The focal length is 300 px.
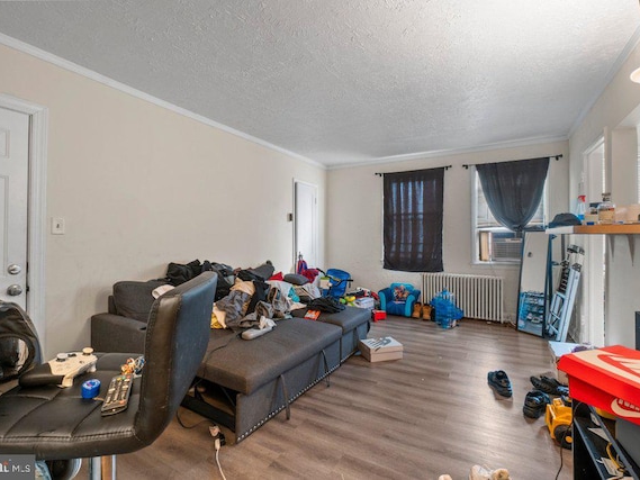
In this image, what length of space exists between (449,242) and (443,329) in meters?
1.39

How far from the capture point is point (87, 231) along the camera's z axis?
2.42m

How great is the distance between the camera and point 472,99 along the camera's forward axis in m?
2.94

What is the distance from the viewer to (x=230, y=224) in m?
3.76

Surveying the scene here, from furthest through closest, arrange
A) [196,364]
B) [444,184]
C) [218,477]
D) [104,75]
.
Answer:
[444,184]
[104,75]
[218,477]
[196,364]

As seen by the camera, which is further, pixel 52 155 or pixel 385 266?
pixel 385 266

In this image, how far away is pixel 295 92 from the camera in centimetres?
280

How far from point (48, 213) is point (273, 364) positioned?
6.48 ft

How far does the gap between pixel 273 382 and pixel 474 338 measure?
2.79 m

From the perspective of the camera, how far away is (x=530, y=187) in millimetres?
4177

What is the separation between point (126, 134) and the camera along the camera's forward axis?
8.82 ft

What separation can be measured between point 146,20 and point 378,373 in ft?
10.2

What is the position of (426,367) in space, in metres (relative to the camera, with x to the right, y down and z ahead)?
(1.01, 1.20, 2.89)

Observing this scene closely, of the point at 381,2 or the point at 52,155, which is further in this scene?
the point at 52,155

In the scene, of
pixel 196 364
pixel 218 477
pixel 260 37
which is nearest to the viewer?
pixel 196 364

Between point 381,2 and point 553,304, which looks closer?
point 381,2

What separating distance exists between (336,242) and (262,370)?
13.1 feet

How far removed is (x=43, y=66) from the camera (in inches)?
85.6

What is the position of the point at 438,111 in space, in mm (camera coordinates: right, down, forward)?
(1247, -1355, 3229)

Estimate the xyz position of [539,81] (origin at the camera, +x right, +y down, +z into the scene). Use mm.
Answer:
(1853, -1340, 2591)

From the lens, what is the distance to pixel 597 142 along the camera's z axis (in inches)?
110

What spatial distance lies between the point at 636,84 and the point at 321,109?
2.40m

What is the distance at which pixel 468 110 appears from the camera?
320 cm
